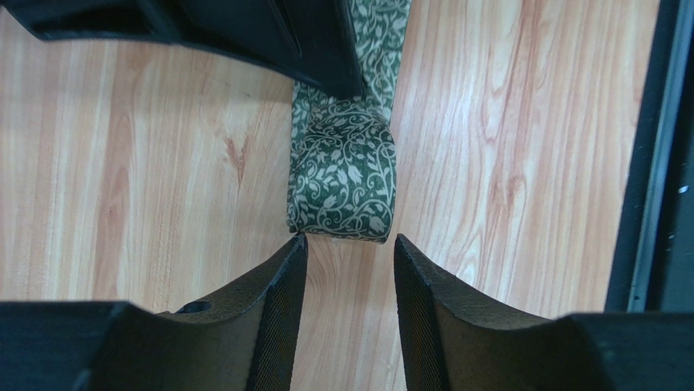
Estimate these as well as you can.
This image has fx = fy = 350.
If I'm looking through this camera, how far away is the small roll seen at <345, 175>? 12.7 cm
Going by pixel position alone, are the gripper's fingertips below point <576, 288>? no
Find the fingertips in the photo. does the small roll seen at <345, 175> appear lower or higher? higher
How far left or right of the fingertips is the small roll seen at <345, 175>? 0.2 cm to the left
